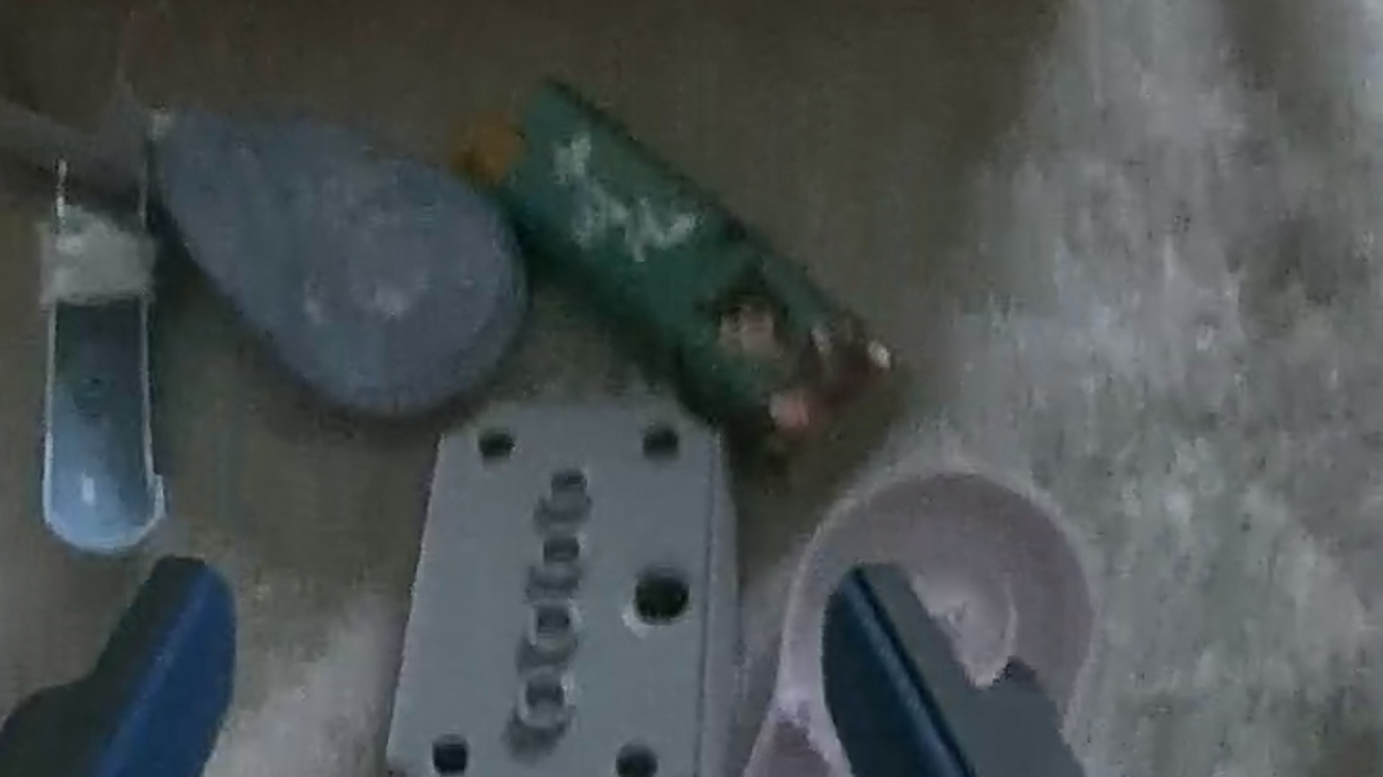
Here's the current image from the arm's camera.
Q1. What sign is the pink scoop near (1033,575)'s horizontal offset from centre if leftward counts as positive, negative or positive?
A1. negative

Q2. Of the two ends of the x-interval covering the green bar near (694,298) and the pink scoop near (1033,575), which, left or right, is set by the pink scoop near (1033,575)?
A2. right

